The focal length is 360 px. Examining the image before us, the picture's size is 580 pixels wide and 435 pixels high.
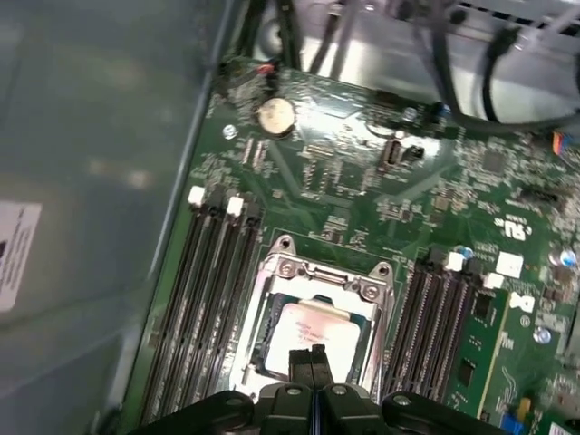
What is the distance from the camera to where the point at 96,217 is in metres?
0.127

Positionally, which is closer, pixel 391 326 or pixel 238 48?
pixel 391 326

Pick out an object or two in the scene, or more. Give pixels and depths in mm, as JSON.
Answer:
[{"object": "green motherboard", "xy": [362, 180], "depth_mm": 199}, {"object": "cpu", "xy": [313, 327], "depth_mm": 188}, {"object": "cover", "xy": [322, 279], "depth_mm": 192}]

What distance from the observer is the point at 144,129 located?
0.144 m

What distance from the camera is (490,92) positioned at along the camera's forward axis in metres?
0.203

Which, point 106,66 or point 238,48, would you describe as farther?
point 238,48

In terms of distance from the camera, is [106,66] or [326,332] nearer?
[106,66]

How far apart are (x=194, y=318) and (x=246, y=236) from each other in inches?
2.08

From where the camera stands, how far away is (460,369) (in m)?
0.182

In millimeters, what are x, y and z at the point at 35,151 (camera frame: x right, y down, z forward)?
(-65, -18, 91)

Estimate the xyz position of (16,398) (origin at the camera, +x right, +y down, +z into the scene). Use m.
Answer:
(-0.085, 0.056, 0.112)

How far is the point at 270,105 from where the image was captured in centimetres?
19.6

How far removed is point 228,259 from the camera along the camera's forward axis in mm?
197

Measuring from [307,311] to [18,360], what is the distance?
4.84 inches

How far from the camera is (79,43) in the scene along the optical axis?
0.095 m

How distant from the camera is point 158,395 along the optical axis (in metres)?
0.195

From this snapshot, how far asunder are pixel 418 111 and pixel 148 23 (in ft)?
0.469
